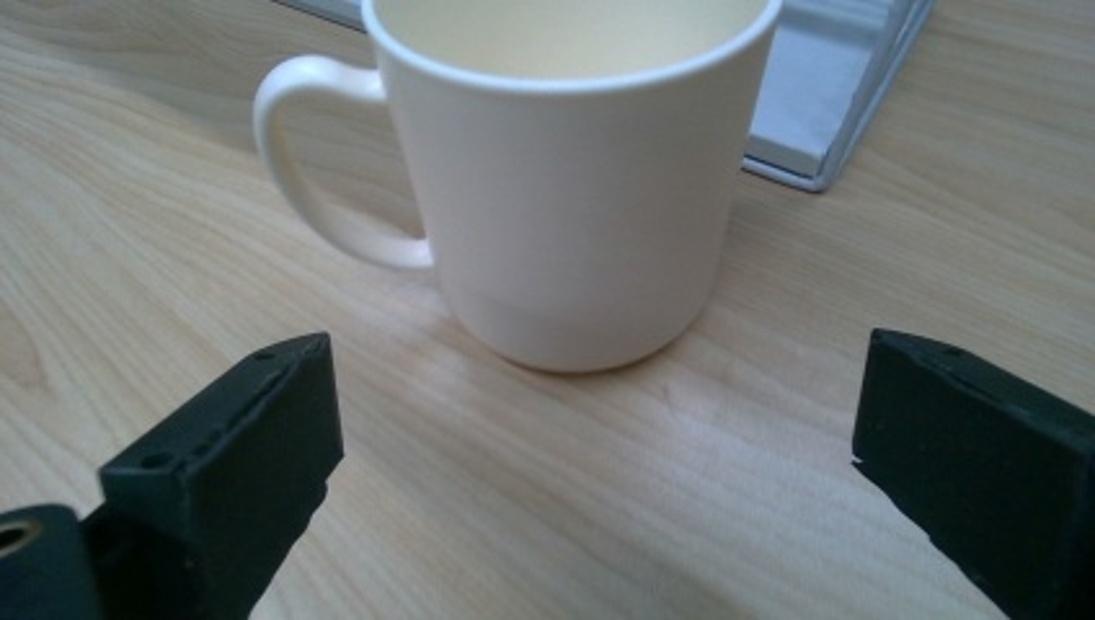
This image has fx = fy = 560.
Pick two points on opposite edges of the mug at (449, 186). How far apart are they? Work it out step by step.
Physical span: about 10.5 cm
Endpoints: (280, 186), (732, 186)
Span in the image = 732 - 280 = 452 px
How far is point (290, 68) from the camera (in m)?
0.115
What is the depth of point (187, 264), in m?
0.191
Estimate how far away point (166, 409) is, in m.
0.159
